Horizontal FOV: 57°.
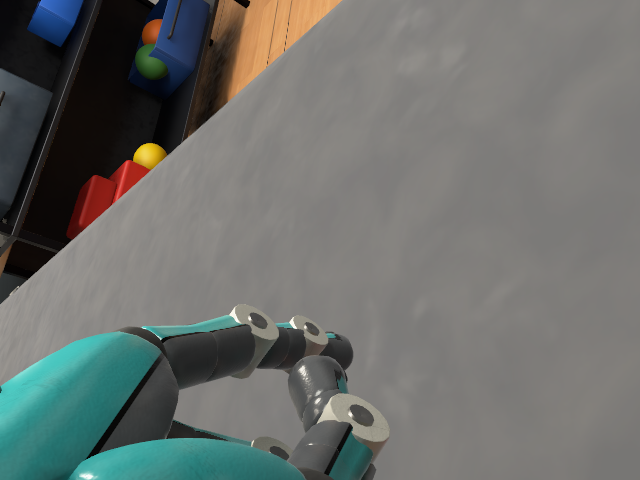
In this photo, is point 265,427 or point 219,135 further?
point 219,135

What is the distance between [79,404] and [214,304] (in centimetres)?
37.0

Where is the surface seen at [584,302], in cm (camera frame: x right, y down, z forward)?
(9.2, 2.2, 20.5)

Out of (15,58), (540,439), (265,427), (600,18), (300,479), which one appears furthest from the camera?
(15,58)

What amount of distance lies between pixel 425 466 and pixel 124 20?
3.494 metres

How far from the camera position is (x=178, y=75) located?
300.6 centimetres

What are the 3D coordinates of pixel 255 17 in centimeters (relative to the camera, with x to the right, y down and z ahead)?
(-34.9, -120.2, 317.6)

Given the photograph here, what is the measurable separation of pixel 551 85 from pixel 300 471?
0.741ft

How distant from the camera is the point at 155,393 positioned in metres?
0.074

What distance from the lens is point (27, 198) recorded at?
220.6 cm

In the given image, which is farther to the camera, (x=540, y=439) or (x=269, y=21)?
(x=269, y=21)

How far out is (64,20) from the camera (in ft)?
8.728

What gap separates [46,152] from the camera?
2.306 metres

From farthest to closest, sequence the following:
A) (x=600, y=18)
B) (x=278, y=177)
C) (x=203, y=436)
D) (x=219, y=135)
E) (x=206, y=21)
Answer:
(x=206, y=21) → (x=219, y=135) → (x=278, y=177) → (x=600, y=18) → (x=203, y=436)

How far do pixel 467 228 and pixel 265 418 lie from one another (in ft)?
0.520

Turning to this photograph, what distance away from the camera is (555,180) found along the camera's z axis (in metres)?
0.233

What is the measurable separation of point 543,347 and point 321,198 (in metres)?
0.185

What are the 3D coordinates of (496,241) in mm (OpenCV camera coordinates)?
(74, 1, 245)

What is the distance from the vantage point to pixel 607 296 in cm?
20.0

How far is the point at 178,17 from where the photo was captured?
9.844 feet

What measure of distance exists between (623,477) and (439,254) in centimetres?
11.9

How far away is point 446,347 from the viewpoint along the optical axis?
246 millimetres

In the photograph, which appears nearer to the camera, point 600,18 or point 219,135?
point 600,18
